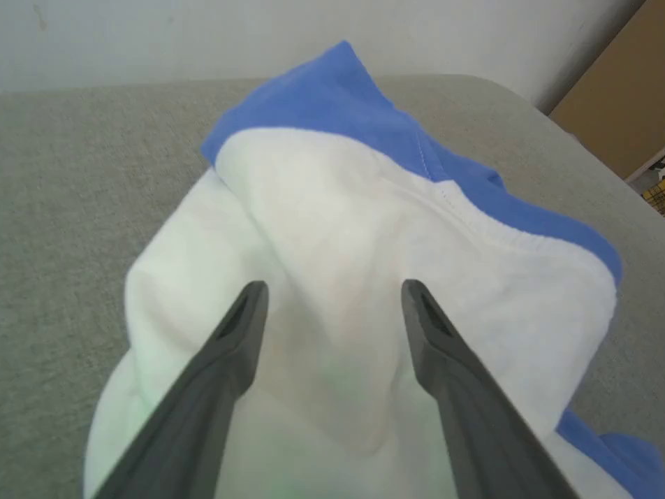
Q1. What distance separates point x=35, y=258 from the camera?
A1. From the lens, point x=35, y=258 is about 16.7 centimetres away.

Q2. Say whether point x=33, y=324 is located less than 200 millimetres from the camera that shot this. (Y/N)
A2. Y

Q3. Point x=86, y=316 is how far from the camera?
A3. The z-distance from the camera to point x=86, y=316 is 15.5 centimetres.

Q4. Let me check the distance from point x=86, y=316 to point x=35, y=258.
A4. The straight-line distance between point x=86, y=316 and point x=35, y=258 is 4.4 centimetres.

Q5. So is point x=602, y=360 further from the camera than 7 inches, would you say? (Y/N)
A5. Y

